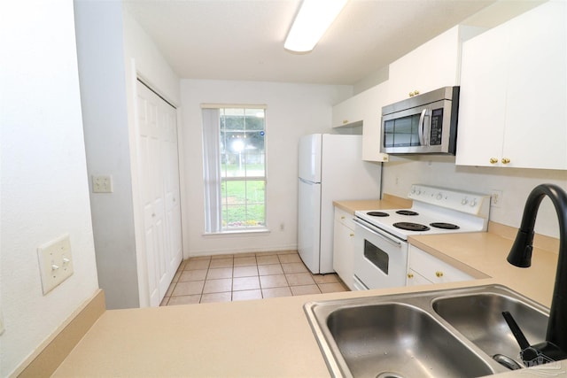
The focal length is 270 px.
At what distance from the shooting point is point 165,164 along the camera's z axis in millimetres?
2797

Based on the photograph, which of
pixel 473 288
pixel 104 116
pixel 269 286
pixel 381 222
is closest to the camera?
pixel 473 288

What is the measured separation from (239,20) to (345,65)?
1406 millimetres

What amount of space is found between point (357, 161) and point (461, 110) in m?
1.48

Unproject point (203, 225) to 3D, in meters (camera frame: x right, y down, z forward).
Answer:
(-1.12, 0.51, 3.72)

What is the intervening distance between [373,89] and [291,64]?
0.93 meters

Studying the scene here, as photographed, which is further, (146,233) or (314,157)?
(314,157)

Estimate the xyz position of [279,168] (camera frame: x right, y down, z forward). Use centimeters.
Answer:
(-6, -29, 380)

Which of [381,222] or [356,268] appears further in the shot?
[356,268]

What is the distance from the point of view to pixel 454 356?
0.79 m

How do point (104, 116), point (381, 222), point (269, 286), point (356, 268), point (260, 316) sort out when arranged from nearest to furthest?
1. point (260, 316)
2. point (104, 116)
3. point (381, 222)
4. point (356, 268)
5. point (269, 286)

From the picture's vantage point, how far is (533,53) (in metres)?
1.23

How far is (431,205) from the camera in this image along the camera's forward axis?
2328 millimetres

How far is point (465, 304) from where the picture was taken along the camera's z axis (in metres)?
0.98

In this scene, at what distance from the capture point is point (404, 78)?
2.10 meters

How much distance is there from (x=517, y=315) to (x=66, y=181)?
4.97 ft

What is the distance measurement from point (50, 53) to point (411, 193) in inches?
104

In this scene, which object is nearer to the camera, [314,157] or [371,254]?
[371,254]

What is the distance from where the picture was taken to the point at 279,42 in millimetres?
2383

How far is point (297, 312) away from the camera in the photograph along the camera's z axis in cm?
86

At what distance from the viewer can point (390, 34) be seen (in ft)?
7.29

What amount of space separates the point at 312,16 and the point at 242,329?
1895 mm

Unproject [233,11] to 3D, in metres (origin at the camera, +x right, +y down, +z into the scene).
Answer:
(-0.35, -1.25, 1.88)
